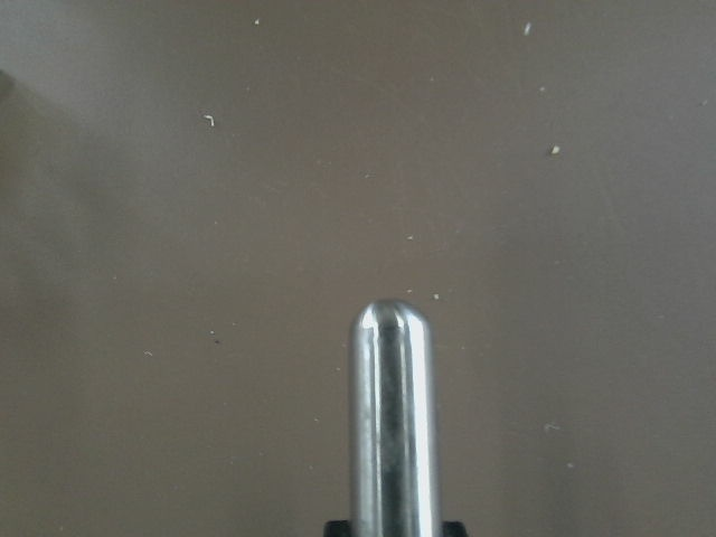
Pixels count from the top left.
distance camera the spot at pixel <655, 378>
approx. 23.1 cm
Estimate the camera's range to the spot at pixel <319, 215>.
approx. 25.8 cm
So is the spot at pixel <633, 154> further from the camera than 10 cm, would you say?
yes
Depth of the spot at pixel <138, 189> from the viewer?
approx. 26.7 cm
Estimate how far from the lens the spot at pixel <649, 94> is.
approx. 26.3 cm
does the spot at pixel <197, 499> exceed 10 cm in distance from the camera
yes
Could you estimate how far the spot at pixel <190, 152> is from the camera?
approx. 27.0 cm
